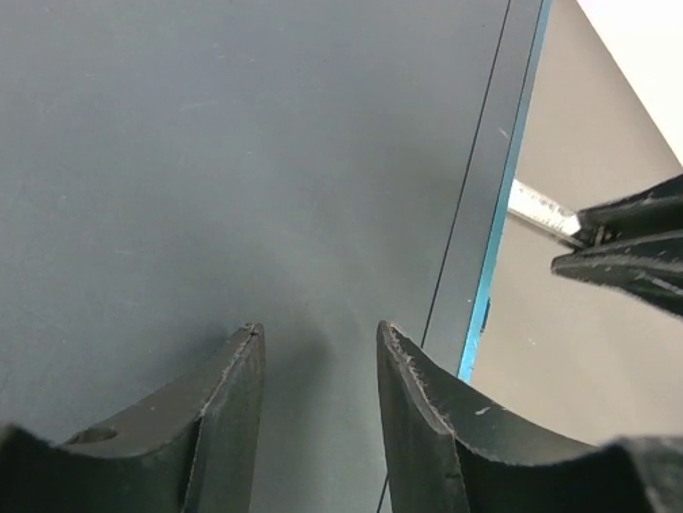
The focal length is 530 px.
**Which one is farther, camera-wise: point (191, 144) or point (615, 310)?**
point (615, 310)

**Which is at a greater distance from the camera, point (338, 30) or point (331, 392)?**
point (338, 30)

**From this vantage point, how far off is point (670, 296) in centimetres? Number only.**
21.7

